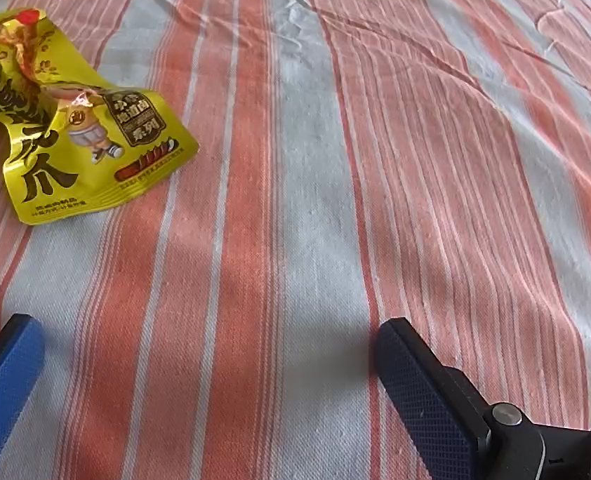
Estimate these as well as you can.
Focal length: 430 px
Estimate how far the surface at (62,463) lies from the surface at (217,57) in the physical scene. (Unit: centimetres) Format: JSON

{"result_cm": 16.9}

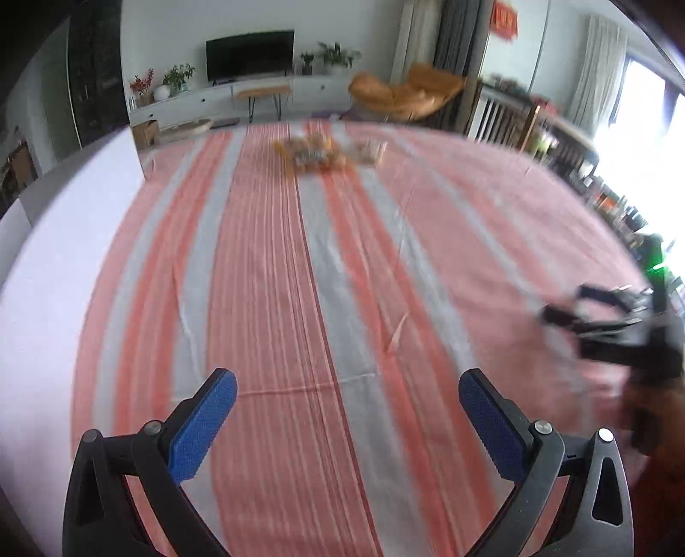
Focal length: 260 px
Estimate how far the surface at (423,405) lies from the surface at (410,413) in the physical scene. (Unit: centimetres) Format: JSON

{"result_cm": 1.1}

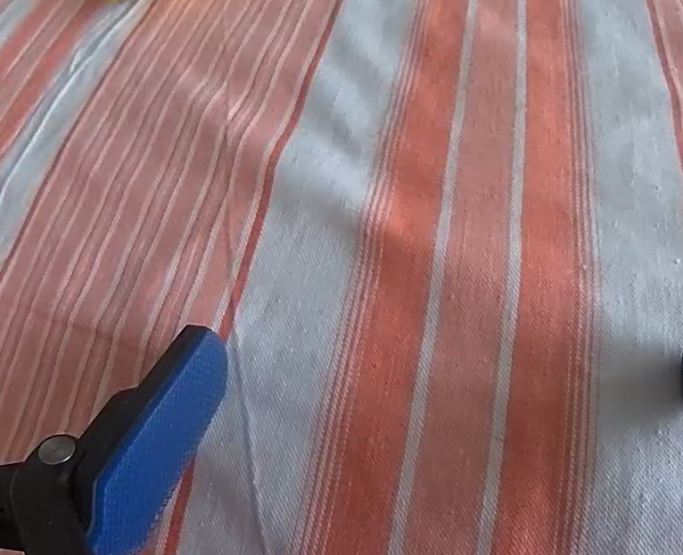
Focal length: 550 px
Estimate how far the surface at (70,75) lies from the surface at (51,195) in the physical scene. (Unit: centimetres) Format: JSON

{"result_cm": 5.6}

